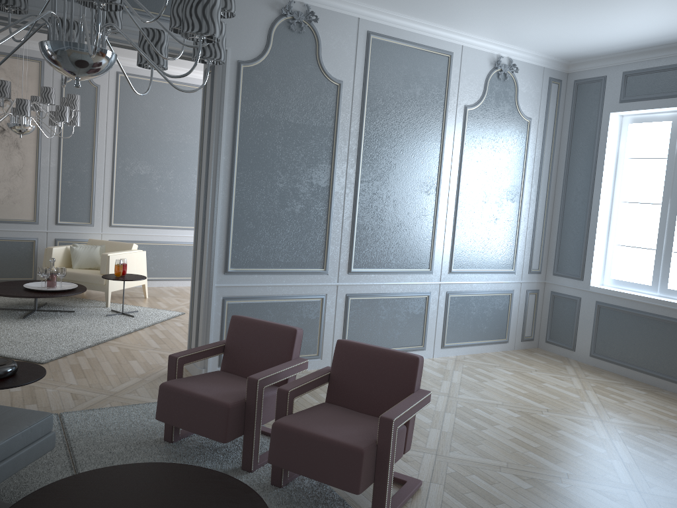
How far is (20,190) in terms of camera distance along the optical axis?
655cm

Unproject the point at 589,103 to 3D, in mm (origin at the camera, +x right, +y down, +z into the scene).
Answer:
(2292, -1281, 5356)

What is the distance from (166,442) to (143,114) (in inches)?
200

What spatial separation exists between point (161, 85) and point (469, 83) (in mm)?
4012

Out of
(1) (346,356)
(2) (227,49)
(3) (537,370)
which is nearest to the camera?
(1) (346,356)

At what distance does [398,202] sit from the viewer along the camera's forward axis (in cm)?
472

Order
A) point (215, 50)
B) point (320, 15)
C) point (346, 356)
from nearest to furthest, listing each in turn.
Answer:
point (215, 50) < point (346, 356) < point (320, 15)

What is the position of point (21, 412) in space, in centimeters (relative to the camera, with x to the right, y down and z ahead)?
(-128, 68, 237)

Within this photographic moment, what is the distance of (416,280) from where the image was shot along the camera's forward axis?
4908mm

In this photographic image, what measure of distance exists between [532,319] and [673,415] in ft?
5.66

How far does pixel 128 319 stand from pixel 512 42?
4264 millimetres

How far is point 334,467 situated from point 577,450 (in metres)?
1.74

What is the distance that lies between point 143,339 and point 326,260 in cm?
178

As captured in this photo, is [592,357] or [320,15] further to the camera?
[592,357]

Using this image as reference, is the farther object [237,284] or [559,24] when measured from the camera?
[559,24]

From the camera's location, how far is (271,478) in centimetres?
266

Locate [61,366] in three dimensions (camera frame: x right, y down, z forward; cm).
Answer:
(-194, 86, 411)

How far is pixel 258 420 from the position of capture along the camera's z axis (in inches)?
109

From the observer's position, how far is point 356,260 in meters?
4.57

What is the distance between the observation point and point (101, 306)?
603 cm

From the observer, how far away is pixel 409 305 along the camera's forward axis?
4.90 metres

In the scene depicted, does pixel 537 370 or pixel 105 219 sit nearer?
pixel 537 370

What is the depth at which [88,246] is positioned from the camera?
6.52m
